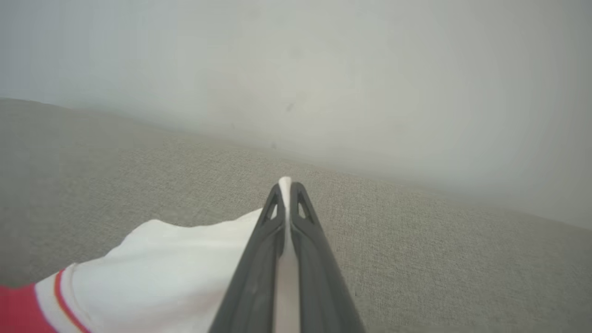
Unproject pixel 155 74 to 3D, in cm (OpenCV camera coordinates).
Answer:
(-26.4, -20.7, 42.3)

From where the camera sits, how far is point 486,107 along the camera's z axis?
30.3 cm

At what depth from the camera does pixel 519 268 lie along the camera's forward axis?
169mm

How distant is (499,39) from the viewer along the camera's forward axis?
0.835ft

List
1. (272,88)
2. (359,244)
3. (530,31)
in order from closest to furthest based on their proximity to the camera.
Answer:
1. (359,244)
2. (530,31)
3. (272,88)

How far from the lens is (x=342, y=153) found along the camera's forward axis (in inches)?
16.31

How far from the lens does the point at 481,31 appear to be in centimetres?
25.6

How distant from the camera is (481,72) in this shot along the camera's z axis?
28.1 cm

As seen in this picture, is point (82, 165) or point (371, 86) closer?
point (82, 165)

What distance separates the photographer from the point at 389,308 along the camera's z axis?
144mm

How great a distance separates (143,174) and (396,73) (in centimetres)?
33.6

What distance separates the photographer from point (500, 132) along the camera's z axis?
1.037ft

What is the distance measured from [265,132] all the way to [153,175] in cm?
24.1

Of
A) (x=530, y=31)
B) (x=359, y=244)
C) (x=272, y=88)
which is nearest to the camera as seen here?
(x=359, y=244)

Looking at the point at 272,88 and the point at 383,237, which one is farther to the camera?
the point at 272,88

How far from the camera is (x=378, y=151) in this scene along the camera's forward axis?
39.2 cm

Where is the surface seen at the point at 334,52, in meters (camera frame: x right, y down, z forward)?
(0.054, -0.186, 0.318)

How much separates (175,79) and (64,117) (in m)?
0.180

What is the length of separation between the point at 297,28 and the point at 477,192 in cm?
39.1

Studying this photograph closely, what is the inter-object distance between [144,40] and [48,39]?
9.99 inches

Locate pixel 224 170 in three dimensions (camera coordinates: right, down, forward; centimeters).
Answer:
(-7.6, -1.4, 24.1)

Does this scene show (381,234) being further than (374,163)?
No

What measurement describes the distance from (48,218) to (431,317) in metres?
0.296
